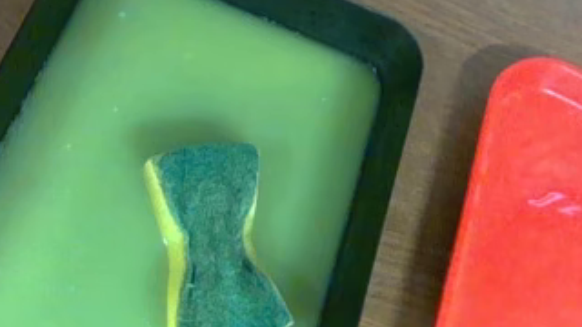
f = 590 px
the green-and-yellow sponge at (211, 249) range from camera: 26.6 cm.
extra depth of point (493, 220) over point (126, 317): 7.6 cm.
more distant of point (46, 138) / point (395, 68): Point (395, 68).
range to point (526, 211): 35.3 cm.
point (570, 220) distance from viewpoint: 36.0 cm.
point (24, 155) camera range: 27.7 cm.
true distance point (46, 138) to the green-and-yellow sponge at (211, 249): 10.0 cm.
